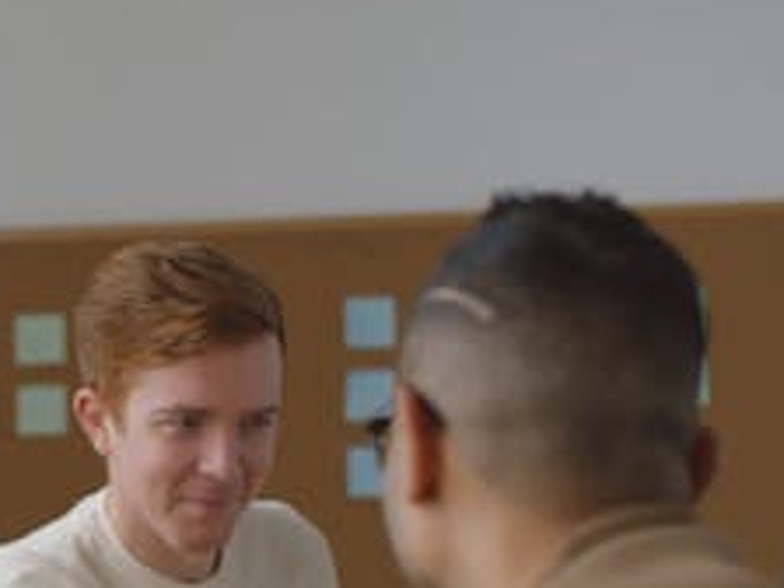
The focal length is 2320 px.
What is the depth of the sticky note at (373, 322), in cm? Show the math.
Opposite edges: (369, 295), (369, 350)
Real size ≈ 11.5 cm
Size in pixels = 350 − 295 = 55 px
Distance from the camera = focal length × real size ÷ size in pixels = 2320 × 11.5 ÷ 55 = 485.1 cm
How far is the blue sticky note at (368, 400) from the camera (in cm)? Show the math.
Opposite edges: (365, 368), (365, 424)
Real size ≈ 11.7 cm
Size in pixels = 424 − 368 = 56 px
Distance from the camera = focal length × real size ÷ size in pixels = 2320 × 11.7 ÷ 56 = 484.7 cm
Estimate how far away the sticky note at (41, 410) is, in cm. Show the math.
Opposite edges: (14, 410), (68, 410)
Real size ≈ 11.2 cm
Size in pixels = 68 − 14 = 54 px
Distance from the camera = focal length × real size ÷ size in pixels = 2320 × 11.2 ÷ 54 = 481.2 cm
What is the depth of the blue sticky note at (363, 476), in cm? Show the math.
Opposite edges: (364, 444), (364, 500)
Real size ≈ 11.4 cm
Size in pixels = 500 − 444 = 56 px
Distance from the camera = focal length × real size ÷ size in pixels = 2320 × 11.4 ÷ 56 = 472.3 cm
